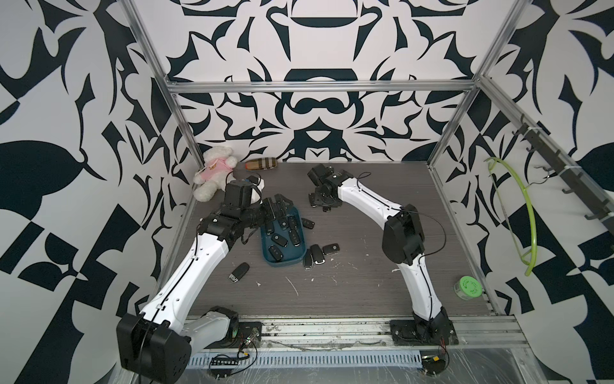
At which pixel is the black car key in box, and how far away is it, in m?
(293, 226), 0.980 m
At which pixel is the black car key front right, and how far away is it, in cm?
(333, 248), 92.4 cm
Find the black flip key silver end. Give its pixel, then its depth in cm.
(308, 262), 89.5 cm
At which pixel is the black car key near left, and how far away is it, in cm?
(241, 271), 87.0 cm
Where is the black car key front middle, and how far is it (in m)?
(318, 258), 0.902 m
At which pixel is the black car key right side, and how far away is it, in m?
(294, 233), 0.960 m
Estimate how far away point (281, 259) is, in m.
0.903
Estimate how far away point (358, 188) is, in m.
0.662
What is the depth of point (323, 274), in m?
0.879
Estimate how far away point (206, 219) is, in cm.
55.7
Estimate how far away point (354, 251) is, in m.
0.935
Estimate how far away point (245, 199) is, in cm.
59.6
